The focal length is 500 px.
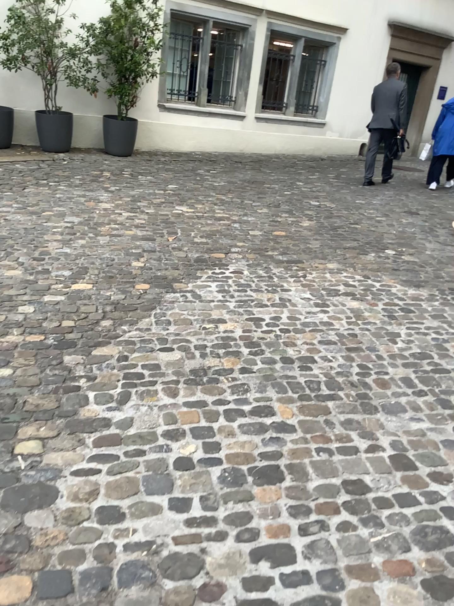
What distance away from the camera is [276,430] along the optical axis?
2.03 metres

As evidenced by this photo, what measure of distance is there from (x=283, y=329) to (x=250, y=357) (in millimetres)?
410

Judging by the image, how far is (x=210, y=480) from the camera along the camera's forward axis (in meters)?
1.75

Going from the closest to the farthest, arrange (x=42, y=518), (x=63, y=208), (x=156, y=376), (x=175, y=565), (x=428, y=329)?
1. (x=175, y=565)
2. (x=42, y=518)
3. (x=156, y=376)
4. (x=428, y=329)
5. (x=63, y=208)

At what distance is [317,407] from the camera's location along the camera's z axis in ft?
7.25

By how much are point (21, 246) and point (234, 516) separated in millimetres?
2877

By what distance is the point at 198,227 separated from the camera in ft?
15.2

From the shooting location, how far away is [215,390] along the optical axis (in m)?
2.25

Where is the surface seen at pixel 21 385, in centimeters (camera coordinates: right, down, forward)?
(-89, 39, 219)

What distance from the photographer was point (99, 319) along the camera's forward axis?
110 inches

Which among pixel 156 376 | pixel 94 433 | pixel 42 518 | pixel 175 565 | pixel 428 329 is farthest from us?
pixel 428 329

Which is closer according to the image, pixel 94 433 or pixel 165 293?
pixel 94 433

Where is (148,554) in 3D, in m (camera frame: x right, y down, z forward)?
(-0.22, 0.75, 1.46)

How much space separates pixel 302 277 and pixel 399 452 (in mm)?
1882

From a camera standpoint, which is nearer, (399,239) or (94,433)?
(94,433)

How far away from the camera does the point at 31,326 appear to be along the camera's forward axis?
2678 mm

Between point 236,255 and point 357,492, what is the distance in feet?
8.16

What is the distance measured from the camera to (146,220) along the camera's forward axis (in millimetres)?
4727

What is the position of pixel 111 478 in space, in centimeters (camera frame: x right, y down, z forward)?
(-39, 62, 172)

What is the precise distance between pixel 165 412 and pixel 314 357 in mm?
906

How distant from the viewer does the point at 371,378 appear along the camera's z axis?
247 centimetres

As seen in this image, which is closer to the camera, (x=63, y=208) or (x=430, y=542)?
(x=430, y=542)

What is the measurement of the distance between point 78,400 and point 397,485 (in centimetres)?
130
